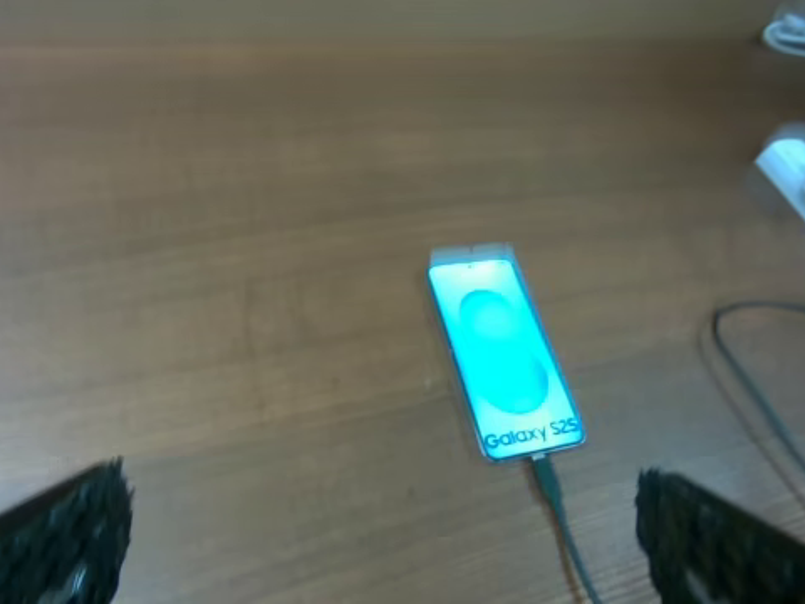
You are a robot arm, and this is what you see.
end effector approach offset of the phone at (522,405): 8.4 inches
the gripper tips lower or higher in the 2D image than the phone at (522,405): Lower
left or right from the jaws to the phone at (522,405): Right
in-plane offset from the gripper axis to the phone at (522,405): Right 3.2 inches; down 5.5 inches
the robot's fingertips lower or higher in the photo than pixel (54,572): Higher
